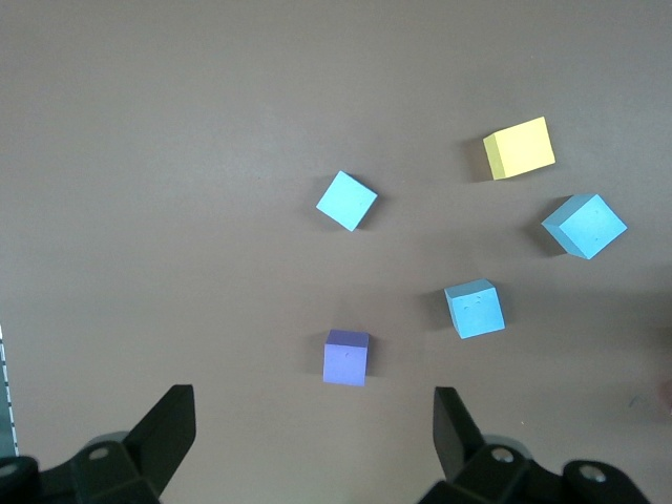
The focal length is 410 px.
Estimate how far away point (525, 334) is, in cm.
60.7
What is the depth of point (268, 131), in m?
0.602
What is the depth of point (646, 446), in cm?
61.3
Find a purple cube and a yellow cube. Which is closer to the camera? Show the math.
Purple cube: pixel (344, 356), depth ≈ 58.1 cm
Yellow cube: pixel (519, 148), depth ≈ 51.2 cm
Depths: 51.2 < 58.1
Closer: yellow cube
